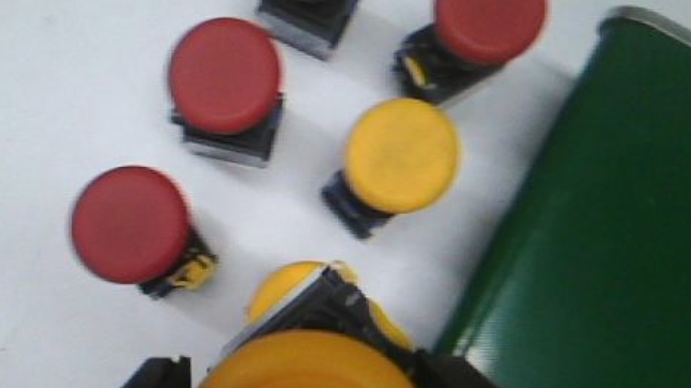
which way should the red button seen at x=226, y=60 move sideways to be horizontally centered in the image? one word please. right
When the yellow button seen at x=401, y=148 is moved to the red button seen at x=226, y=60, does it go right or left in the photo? left
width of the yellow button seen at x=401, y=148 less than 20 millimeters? nope
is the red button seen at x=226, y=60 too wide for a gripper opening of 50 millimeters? nope
